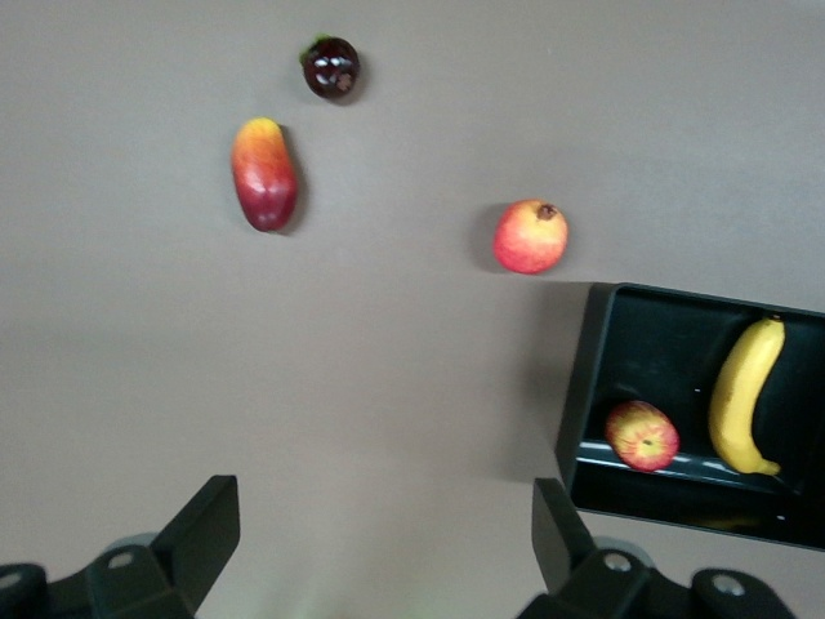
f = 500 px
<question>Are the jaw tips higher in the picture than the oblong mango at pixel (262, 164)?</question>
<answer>No.</answer>
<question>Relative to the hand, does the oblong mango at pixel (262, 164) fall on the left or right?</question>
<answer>Left.</answer>
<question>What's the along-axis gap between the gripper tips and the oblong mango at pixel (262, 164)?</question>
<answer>About 37.7 centimeters.</answer>
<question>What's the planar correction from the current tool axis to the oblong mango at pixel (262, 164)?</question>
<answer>Left 15.3 centimeters, then up 18.8 centimeters.</answer>
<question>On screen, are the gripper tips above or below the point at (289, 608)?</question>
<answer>Above.</answer>
